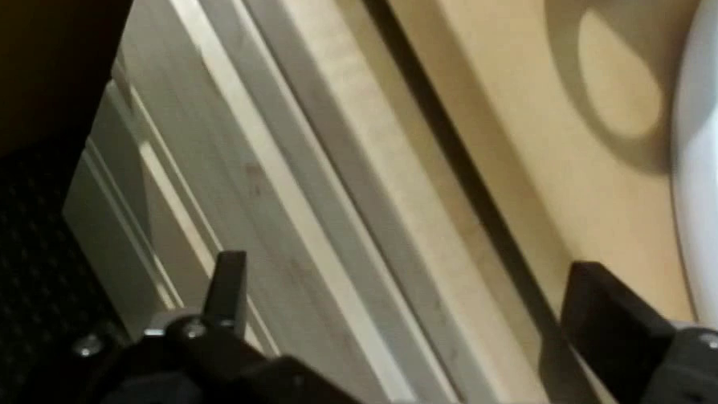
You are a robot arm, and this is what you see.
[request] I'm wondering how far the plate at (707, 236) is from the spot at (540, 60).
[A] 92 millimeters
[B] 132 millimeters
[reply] A
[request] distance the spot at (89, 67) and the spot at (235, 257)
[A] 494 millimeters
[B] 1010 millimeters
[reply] A
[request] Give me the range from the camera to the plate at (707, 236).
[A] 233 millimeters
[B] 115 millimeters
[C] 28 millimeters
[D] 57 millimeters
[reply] A
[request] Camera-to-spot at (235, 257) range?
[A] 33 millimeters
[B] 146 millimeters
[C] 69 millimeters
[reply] B
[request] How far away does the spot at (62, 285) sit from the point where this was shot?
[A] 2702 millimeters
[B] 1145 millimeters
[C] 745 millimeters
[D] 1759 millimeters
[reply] C
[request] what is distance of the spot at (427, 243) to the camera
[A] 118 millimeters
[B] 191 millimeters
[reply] B
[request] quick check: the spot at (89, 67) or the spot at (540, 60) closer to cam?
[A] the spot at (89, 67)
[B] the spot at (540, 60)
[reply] B
